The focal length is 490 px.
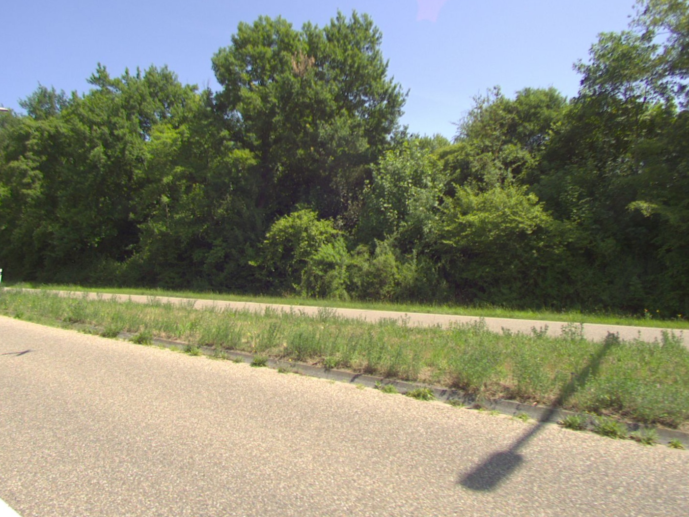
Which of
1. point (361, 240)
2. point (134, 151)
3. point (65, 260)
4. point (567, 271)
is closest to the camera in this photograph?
point (567, 271)

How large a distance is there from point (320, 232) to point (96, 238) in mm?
22881

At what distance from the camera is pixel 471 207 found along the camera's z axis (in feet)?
65.9

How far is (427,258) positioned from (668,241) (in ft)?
28.6

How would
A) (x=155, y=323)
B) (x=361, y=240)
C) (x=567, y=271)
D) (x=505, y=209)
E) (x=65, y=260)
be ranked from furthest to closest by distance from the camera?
(x=65, y=260)
(x=361, y=240)
(x=505, y=209)
(x=567, y=271)
(x=155, y=323)

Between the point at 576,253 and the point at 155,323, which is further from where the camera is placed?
the point at 576,253

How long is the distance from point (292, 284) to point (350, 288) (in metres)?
3.41

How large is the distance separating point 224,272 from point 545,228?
17076mm

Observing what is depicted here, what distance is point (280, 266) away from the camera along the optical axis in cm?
2387

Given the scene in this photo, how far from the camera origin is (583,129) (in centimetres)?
2178

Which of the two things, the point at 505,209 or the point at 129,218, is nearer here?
the point at 505,209

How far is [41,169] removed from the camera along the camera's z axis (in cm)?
3751

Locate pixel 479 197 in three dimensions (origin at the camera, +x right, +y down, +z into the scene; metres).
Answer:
(5.21, -2.31, 19.52)

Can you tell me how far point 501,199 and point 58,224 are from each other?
107 ft

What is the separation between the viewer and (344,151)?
29.3 m

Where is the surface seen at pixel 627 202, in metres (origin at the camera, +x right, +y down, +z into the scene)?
(10.03, -1.94, 18.36)

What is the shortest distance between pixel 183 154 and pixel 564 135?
2052 cm

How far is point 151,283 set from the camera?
31.2 meters

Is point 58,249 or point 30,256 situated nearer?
point 58,249

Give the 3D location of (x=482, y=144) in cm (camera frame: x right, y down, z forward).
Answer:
(664, -538, 2424)

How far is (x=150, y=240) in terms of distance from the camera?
2970cm

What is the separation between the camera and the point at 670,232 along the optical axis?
17074 mm

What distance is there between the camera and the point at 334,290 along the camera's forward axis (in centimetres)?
2178
